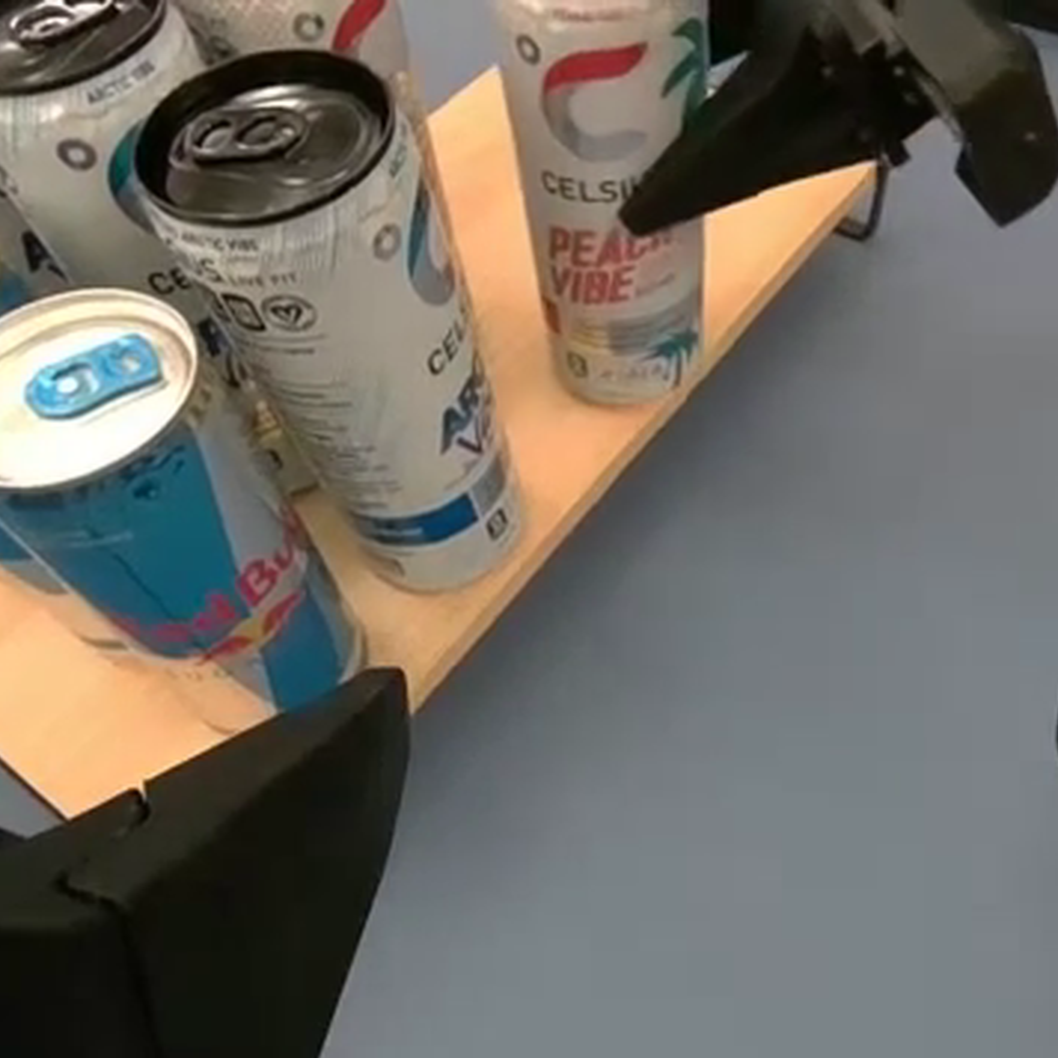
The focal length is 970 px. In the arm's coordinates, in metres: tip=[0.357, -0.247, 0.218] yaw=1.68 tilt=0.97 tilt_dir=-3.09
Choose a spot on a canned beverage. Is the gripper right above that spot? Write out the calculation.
Canned beverage: at (277, 153)
Spot straight below the gripper: (628, 1027)
Error right in the picture ≈ -0.080 m
Error up in the picture ≈ 0.121 m
Picture right, in the arm's axes = (cos(yaw), sin(yaw)) = (cos(1.68), sin(1.68)) = (-0.109, 0.994)
Picture up, in the arm's axes = (-sin(yaw), cos(yaw)) = (-0.994, -0.109)
Move = error right · picture right + error up · picture up = -0.080 · (-0.109, 0.994) + 0.121 · (-0.994, -0.109) = (-0.112, -0.093) m
Target = tip + move = (0.357, -0.247) + (-0.112, -0.093) = (0.245, -0.340) m
Length of the move = √((-0.112)² + (-0.093)²) = 0.146 m
Lined up (within 0.02 m)? 0.146 ≥ 0.02, so no
